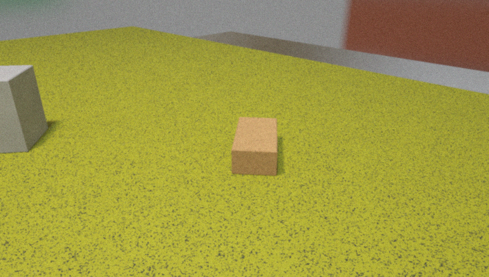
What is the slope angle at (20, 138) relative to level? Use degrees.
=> Roughly 90°.
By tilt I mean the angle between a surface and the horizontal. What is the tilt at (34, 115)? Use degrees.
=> Roughly 90°.
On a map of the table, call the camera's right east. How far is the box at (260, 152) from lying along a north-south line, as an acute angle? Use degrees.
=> Roughly 4°.
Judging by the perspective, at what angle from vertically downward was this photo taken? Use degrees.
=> Roughly 65°.
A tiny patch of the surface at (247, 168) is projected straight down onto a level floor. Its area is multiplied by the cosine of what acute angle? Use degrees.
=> Roughly 90°.
